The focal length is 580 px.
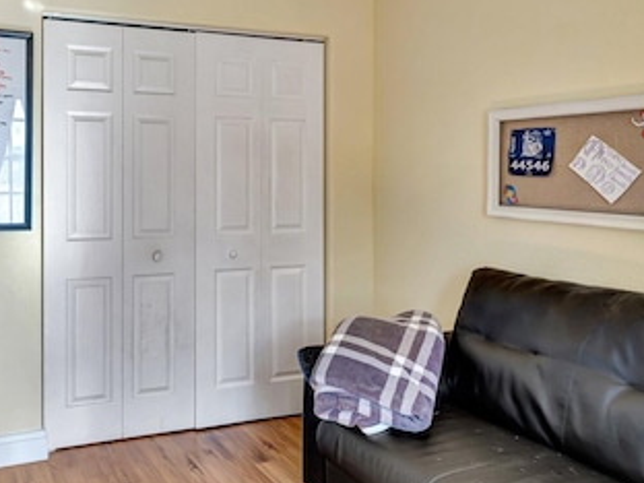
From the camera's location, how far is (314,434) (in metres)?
2.36

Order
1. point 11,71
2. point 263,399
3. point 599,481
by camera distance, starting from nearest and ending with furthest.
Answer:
point 599,481
point 11,71
point 263,399

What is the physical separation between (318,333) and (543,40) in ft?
5.94

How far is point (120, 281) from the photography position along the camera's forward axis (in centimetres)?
272

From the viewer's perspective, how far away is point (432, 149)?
3.05 metres

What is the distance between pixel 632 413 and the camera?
193 centimetres

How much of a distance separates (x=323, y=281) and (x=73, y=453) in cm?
157

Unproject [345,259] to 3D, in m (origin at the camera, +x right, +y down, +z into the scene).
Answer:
(0.10, 0.09, 3.40)

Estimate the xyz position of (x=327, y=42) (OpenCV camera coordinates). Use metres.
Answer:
(0.01, -1.12, 3.23)

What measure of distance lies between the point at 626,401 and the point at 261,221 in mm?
1740

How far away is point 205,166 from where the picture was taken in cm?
291

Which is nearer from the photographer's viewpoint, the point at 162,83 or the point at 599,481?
the point at 599,481

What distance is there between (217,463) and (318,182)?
153cm

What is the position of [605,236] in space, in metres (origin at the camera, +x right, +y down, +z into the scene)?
(0.98, -0.03, 2.39)

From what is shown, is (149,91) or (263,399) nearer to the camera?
(149,91)

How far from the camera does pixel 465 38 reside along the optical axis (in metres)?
2.83

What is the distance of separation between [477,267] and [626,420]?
103 cm

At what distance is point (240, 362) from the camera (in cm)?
313

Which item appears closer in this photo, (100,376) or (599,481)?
(599,481)

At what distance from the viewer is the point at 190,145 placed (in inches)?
112

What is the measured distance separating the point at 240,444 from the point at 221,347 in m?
0.47

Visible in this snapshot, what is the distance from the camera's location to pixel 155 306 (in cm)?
284

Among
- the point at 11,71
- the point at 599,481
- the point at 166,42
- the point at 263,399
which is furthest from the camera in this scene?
the point at 263,399
